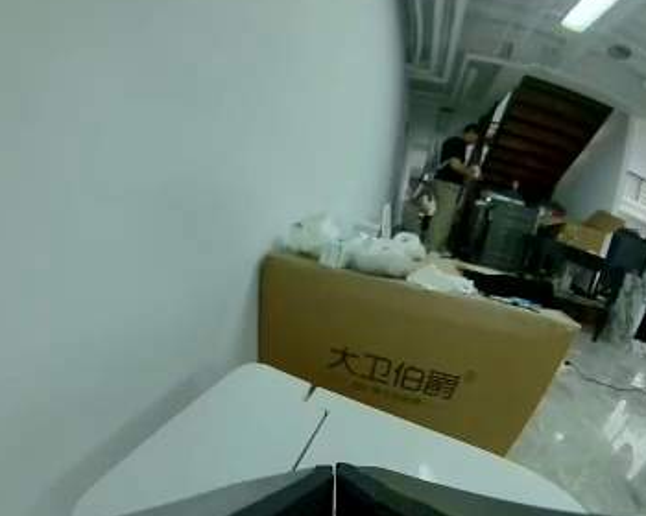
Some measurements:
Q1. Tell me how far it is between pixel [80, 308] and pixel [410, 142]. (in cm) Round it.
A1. ~485 centimetres

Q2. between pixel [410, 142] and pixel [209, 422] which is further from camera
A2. Pixel [410, 142] is the farther one.

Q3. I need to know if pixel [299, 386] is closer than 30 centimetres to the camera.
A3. No

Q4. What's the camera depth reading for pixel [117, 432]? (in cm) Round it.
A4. Close to 32 centimetres.

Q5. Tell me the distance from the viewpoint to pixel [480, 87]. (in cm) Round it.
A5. 328 centimetres from the camera.

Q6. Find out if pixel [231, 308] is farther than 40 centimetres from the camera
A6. Yes

